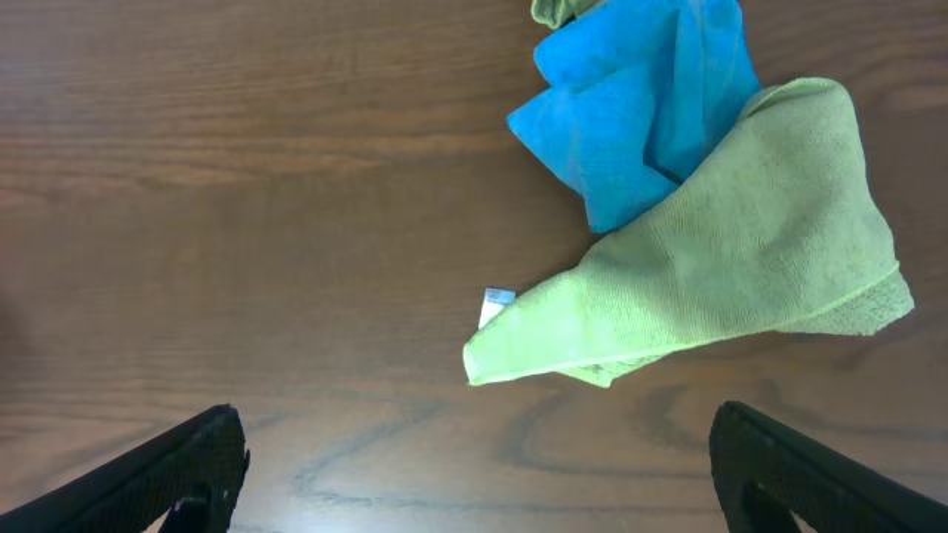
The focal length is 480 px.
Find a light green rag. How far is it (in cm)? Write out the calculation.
Position in the image: (759, 253)
Opposite edges: (508, 306), (869, 196)
Size in pixels = √((869 − 508)² + (306 − 196)²) = 377 px
Real size ≈ 23.1 cm
Distance = focal length × real size ÷ size in pixels = 480 × 23.1 ÷ 377 = 29.4 cm
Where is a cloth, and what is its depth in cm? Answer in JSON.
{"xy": [646, 68], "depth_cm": 31.2}
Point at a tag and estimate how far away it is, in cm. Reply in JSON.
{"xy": [498, 296], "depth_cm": 33.7}
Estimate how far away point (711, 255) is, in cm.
28.1
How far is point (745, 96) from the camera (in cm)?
34.5
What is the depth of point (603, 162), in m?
0.289
